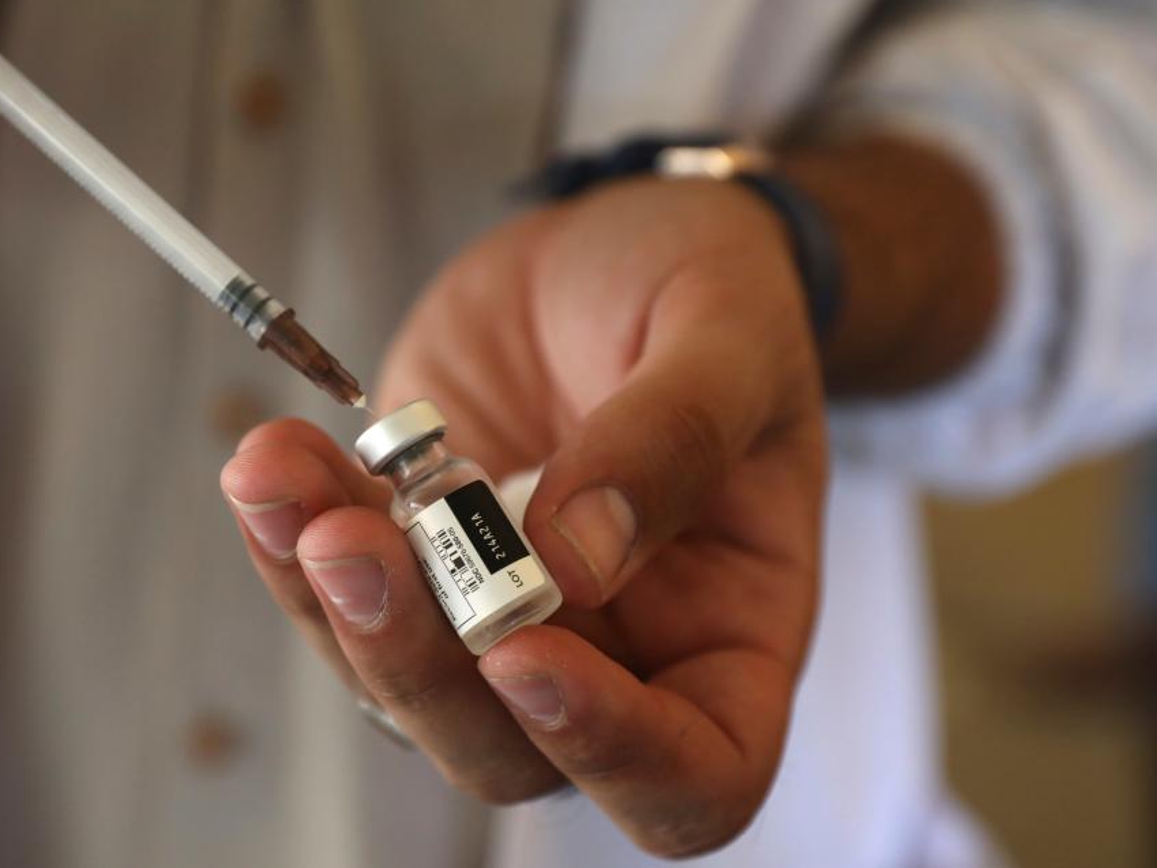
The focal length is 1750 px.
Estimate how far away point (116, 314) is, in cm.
35.9
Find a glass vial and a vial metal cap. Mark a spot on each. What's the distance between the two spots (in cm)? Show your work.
Glass vial: at (457, 529), depth ≈ 25.7 cm
Vial metal cap: at (398, 434), depth ≈ 26.1 cm
Difference in the image plane ≈ 1.7 cm
Depth difference = 26.1 - 25.7 = 0.4 cm
Distance = √(difference in the image plane² + depth difference²) = √(1.7² + 0.4²) = 1.7 cm
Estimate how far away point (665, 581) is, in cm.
29.2
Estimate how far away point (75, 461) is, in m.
0.359
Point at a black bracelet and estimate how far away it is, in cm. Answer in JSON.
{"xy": [757, 179], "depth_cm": 35.1}
